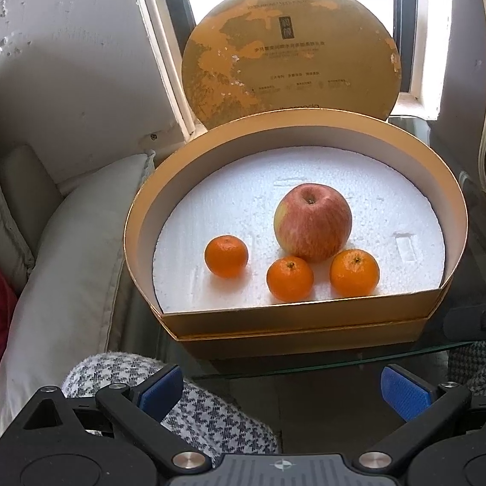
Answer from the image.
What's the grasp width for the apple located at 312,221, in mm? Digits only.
75
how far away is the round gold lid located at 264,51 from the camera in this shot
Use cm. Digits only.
40.3
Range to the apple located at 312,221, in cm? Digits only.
28.7
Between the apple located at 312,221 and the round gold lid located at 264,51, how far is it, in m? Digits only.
0.341
